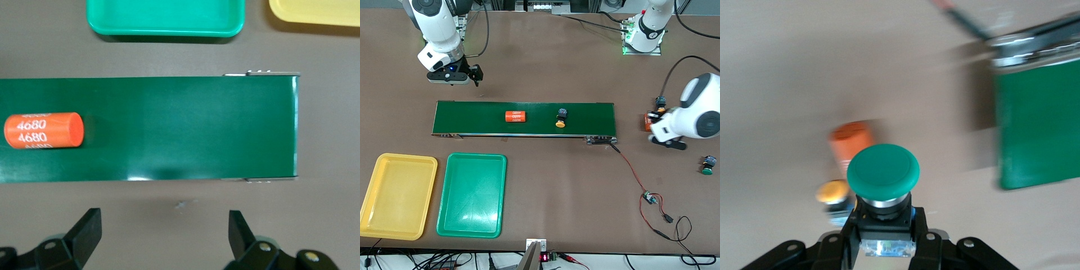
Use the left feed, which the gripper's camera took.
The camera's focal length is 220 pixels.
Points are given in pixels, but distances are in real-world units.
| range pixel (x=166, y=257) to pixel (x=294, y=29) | 470 mm |
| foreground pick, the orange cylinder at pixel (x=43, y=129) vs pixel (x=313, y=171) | the orange cylinder at pixel (x=43, y=129) |
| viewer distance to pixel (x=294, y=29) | 376 mm |
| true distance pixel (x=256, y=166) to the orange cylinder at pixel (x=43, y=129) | 291 mm |
